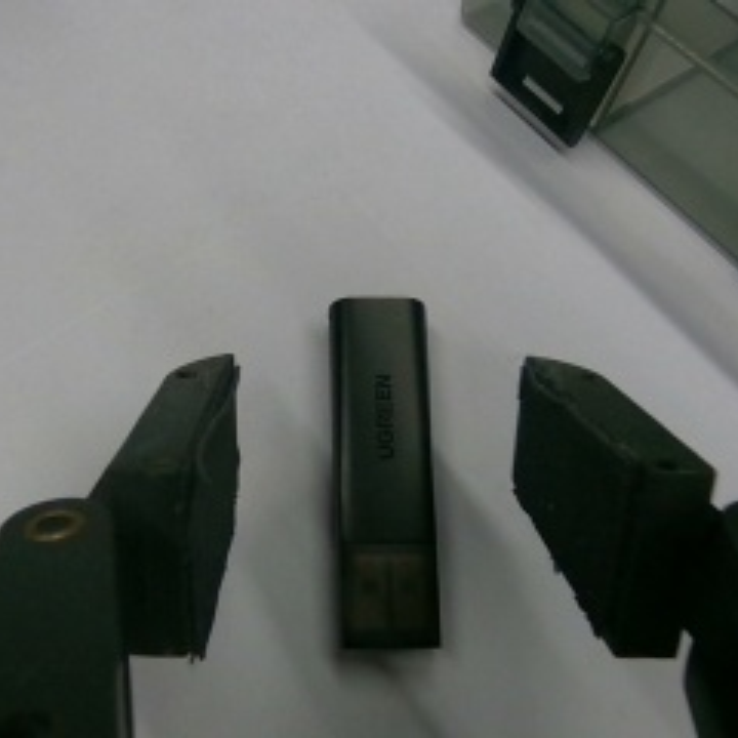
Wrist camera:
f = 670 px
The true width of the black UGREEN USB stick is 0.016 m.
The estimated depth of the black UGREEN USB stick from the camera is 0.113 m.
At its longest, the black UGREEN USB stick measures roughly 0.059 m.
